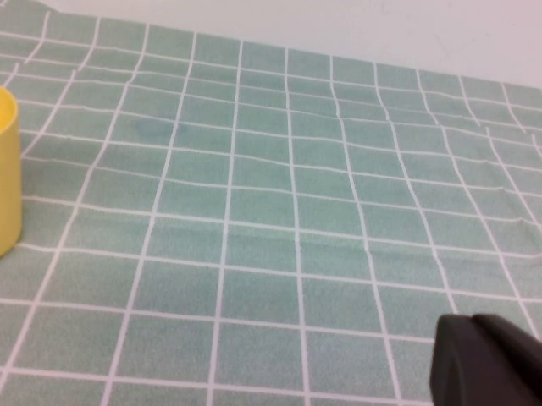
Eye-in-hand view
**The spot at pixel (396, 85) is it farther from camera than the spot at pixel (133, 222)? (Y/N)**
Y.

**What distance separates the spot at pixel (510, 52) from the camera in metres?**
0.568

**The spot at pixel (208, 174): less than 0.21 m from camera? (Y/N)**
N.

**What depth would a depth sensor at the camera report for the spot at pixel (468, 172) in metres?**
0.442

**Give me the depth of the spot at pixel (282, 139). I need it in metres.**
0.433

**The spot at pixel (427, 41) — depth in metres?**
0.559

